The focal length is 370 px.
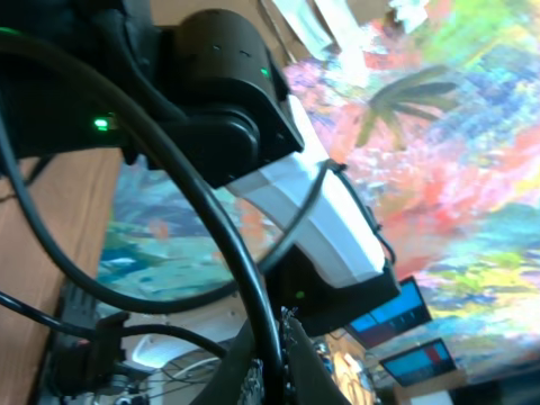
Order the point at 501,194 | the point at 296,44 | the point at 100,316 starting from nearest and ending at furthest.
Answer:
the point at 100,316, the point at 296,44, the point at 501,194

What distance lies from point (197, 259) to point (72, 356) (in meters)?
0.879

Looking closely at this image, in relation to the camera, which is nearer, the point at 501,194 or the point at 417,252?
the point at 501,194

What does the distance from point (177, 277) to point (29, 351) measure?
915 mm

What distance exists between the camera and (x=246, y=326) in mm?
82

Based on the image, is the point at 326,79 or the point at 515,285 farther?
the point at 515,285

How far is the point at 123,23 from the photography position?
0.493 feet

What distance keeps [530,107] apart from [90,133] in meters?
1.162

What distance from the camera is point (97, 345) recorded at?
43.1 cm

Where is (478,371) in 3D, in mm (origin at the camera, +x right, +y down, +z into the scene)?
(1757, 1425, 3010)

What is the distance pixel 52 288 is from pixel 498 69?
106.5 centimetres

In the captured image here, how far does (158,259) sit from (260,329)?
51.66 inches

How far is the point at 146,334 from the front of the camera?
0.405 m

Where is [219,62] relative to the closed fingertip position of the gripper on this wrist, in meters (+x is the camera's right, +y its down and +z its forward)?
(-0.023, -0.097, 0.071)

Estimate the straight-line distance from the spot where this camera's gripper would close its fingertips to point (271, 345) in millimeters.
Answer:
19

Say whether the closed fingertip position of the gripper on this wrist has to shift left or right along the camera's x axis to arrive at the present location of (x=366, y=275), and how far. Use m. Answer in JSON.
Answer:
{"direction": "right", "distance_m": 0.083}

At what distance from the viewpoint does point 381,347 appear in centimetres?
206.3

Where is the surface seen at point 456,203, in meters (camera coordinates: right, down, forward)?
(0.657, 0.002, 1.272)

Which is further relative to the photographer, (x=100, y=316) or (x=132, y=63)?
(x=100, y=316)

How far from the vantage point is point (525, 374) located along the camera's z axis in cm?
278.6

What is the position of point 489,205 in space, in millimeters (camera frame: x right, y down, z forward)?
(798, 10, 1303)

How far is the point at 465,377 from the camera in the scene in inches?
119.01

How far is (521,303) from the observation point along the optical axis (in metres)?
2.006

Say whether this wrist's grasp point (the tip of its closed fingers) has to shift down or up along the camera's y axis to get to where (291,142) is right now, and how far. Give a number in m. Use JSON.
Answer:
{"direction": "up", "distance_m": 0.065}

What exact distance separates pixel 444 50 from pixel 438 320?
1.641 metres

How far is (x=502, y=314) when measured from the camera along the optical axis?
2102 mm

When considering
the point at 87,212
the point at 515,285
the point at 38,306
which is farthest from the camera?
the point at 515,285
